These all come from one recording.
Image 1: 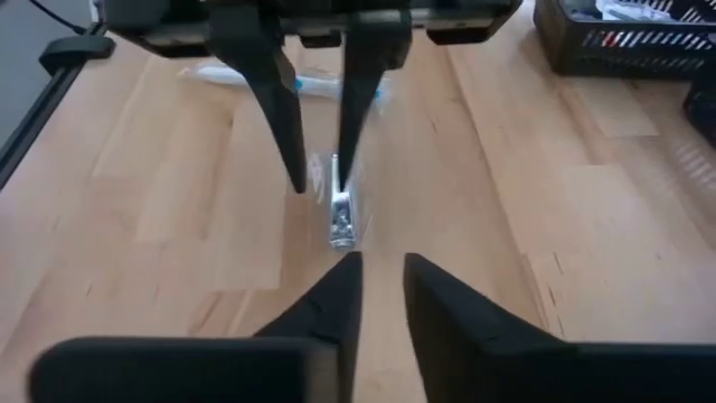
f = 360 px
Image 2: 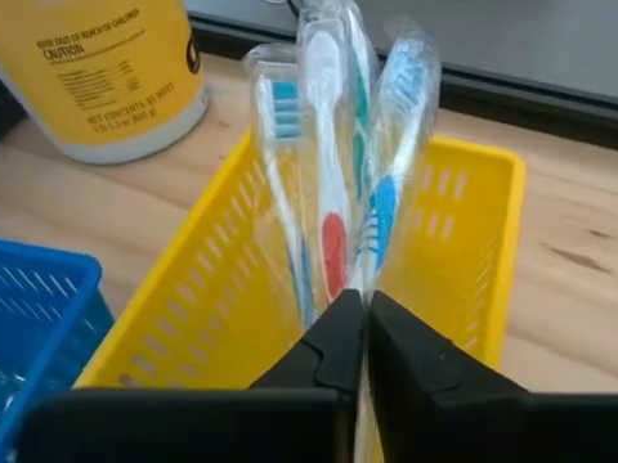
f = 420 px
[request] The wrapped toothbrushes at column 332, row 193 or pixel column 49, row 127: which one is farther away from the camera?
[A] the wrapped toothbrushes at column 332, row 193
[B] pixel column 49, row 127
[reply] B
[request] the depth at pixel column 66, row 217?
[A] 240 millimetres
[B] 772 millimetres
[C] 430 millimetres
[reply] A
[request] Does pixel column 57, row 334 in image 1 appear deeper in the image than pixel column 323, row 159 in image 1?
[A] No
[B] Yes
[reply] A
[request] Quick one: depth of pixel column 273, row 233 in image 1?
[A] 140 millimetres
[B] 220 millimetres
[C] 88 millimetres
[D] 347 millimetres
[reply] B
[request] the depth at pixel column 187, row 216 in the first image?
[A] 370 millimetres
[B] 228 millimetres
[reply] B
